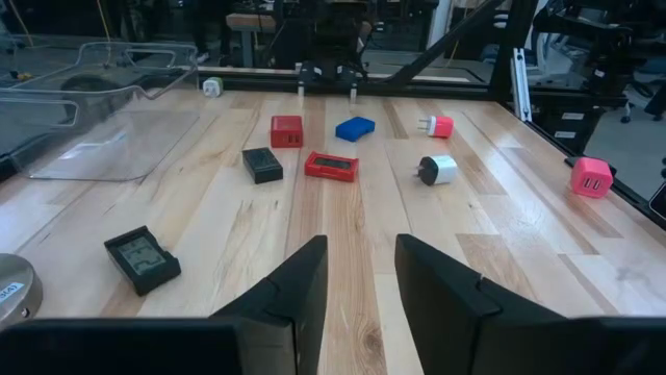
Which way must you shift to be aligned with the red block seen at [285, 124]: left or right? left
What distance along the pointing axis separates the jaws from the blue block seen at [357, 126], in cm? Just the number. 43.2
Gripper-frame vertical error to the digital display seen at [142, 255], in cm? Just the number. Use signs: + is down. 9.0
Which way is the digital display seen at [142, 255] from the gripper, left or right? left
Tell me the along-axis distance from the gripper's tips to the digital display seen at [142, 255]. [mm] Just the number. 145
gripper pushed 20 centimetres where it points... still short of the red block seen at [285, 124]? yes
